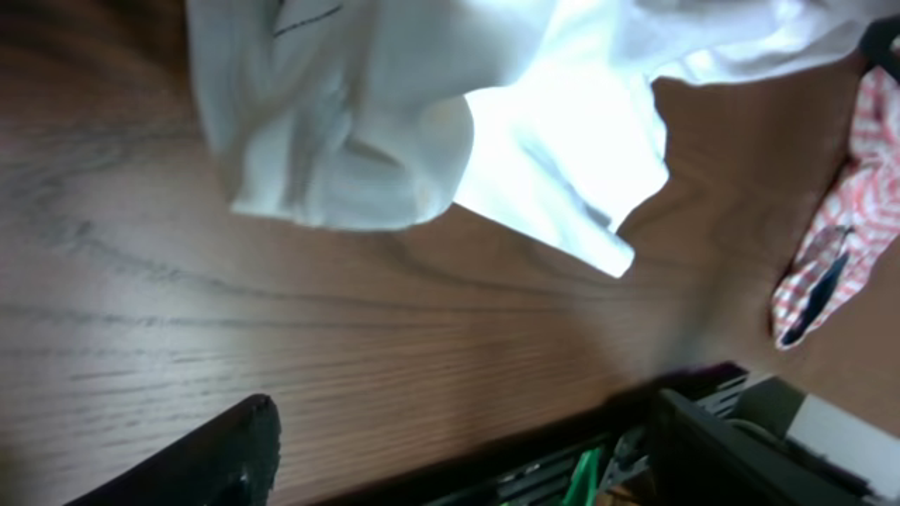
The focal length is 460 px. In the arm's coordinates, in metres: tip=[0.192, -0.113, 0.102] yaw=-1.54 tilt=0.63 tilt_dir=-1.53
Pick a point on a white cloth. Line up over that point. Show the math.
White cloth: pixel (391, 106)
Where the gripper would land: (281, 235)
Error right in the image ≈ 0.015 m
Error up in the image ≈ 0.056 m
Image right, in the arm's axes = (cos(yaw), sin(yaw)) = (cos(-1.54), sin(-1.54)) = (0.031, -1.000)
Image up, in the arm's axes = (-sin(yaw), cos(yaw)) = (1.000, 0.031)
Move = error right * image right + error up * image up = 0.015 * (0.031, -1.000) + 0.056 * (1.000, 0.031) = (0.056, -0.013) m
New position = tip + move = (0.192, -0.113) + (0.056, -0.013) = (0.248, -0.126) m
Distance to move = sqrt(0.056^2 + (-0.013)^2) = 0.057 m
Lined up before the move (within 0.02 m)? 0.057 >= 0.02, so no
